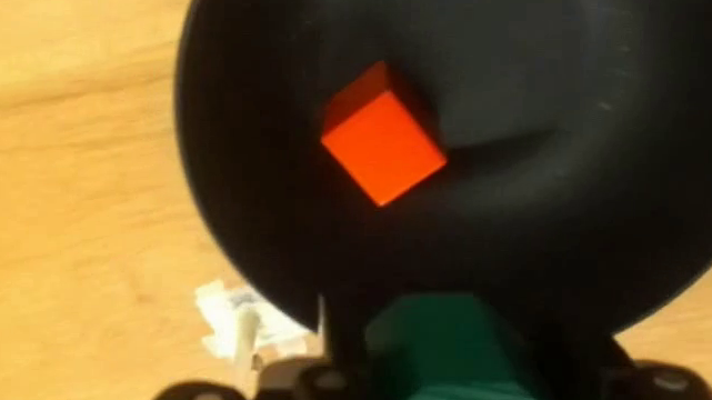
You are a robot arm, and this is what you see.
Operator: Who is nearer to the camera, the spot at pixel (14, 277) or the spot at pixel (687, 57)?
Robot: The spot at pixel (687, 57) is closest.
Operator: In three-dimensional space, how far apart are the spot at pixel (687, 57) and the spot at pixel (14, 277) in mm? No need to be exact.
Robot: The distance is about 267mm.
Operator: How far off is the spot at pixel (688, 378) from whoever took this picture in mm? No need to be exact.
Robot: The spot at pixel (688, 378) sits about 130mm away.
